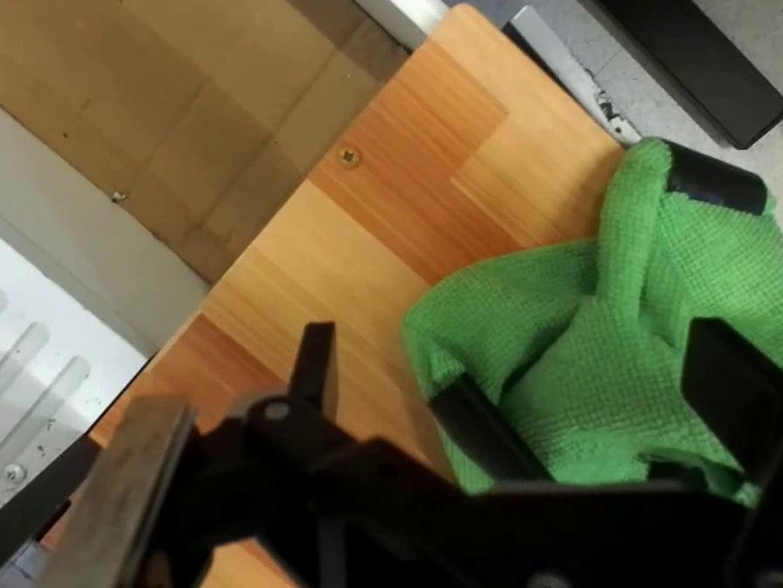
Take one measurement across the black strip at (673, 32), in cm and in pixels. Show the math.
True size ≈ 8.0 cm
Endpoints: (646, 58), (698, 9)
Size in the image = sqrt((698 - 646)^2 + (58 - 9)^2) = 71 px
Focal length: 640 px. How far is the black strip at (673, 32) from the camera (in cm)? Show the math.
Depth = focal length * true size / size in the image = 640 * 8.0 / 71 = 72.1 cm
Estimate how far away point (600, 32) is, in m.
0.76
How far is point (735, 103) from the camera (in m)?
0.73
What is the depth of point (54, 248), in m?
0.25
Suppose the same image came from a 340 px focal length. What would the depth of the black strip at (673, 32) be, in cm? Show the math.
Depth = focal length * true size / size in the image = 340 * 8.0 / 71 = 38.3 cm
